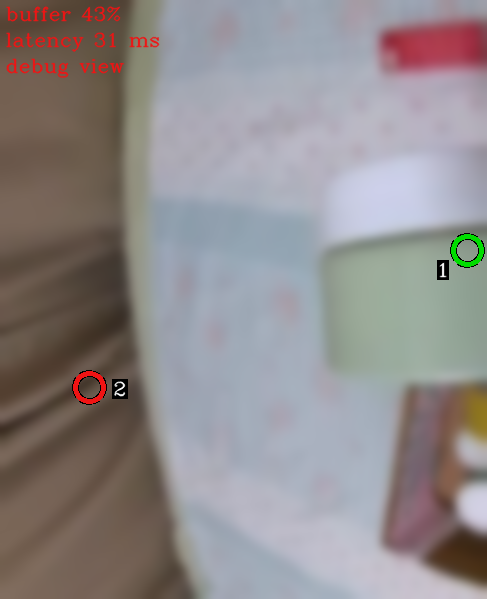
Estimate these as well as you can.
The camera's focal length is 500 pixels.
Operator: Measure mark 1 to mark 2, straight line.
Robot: 89.9 centimetres
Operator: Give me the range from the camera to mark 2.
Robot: 89.9 centimetres
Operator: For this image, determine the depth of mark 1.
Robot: 8.1 centimetres
